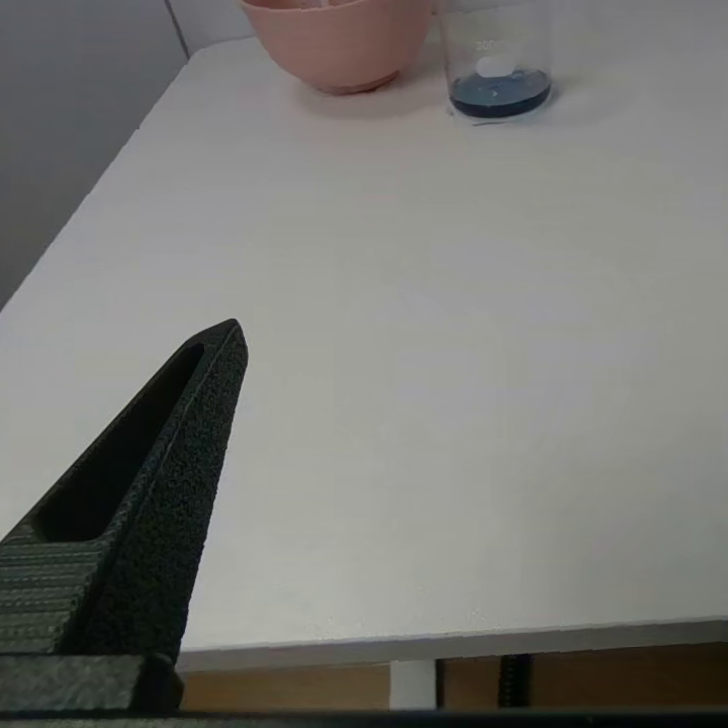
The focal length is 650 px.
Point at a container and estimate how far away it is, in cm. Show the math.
Position in the image: (496, 33)
Edges: (445, 61), (551, 59)
Apparent size = √((551 − 445)² + (61 − 59)²) = 106 px
Real size ≈ 7.4 cm
Distance = focal length × real size / apparent size = 650 × 7.4 / 106 = 45.4 cm
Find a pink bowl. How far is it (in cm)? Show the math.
Position in the image: (348, 43)
Edges: (264, 47), (421, 47)
Apparent size = 421 − 264 = 157 px
Real size ≈ 11.6 cm
Distance = focal length × real size / apparent size = 650 × 11.6 / 157 = 48.0 cm
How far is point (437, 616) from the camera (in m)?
0.21
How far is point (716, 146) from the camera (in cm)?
39.1
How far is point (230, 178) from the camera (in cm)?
43.1
